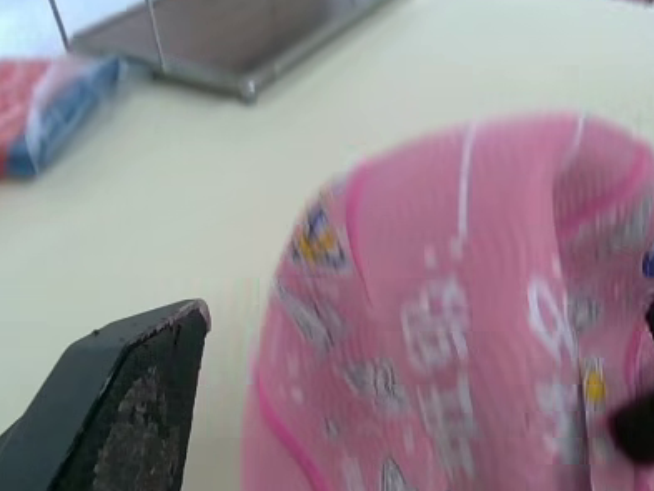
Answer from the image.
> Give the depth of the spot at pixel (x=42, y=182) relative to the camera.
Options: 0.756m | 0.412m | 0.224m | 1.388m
0.412m
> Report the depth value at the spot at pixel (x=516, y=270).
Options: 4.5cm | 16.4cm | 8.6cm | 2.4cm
8.6cm
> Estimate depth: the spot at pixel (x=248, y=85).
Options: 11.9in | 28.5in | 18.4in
18.4in
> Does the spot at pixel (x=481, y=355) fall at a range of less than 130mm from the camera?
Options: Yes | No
Yes
